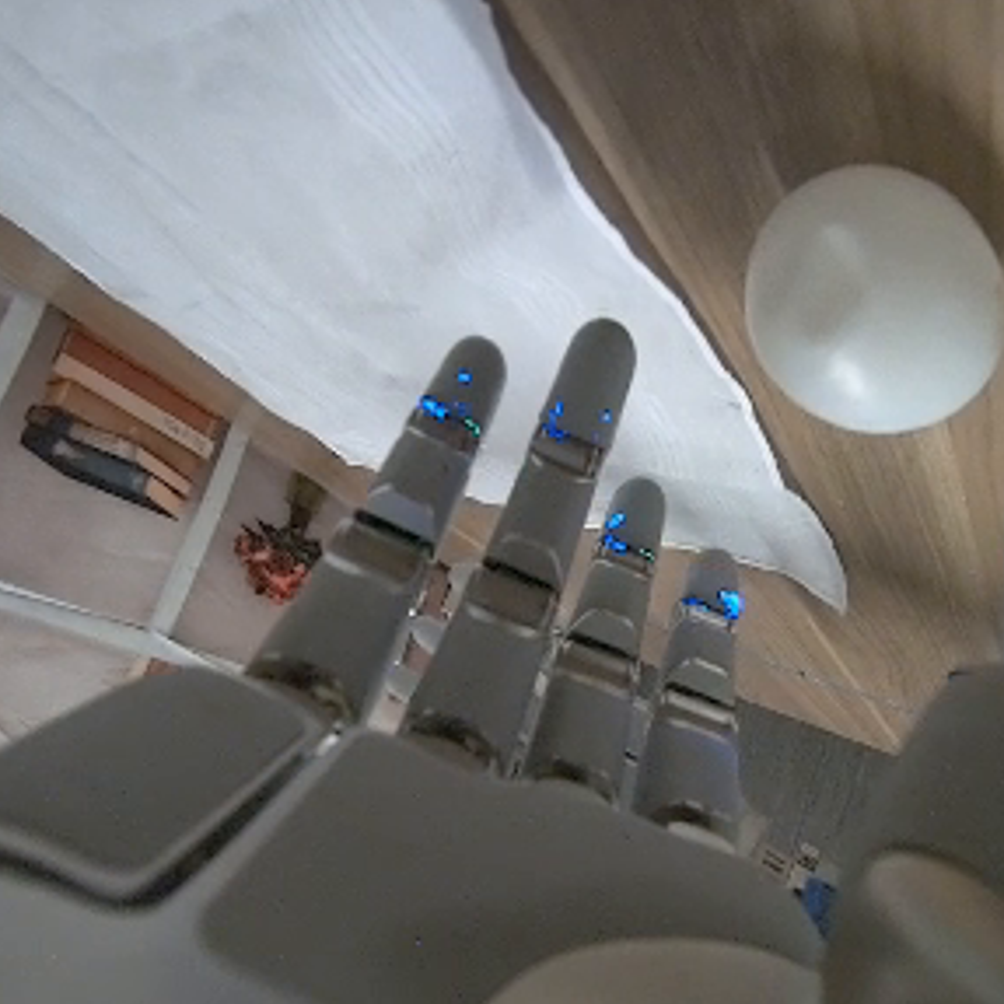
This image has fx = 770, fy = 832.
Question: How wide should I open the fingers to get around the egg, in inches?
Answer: 1.8

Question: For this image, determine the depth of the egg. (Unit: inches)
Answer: 5.3

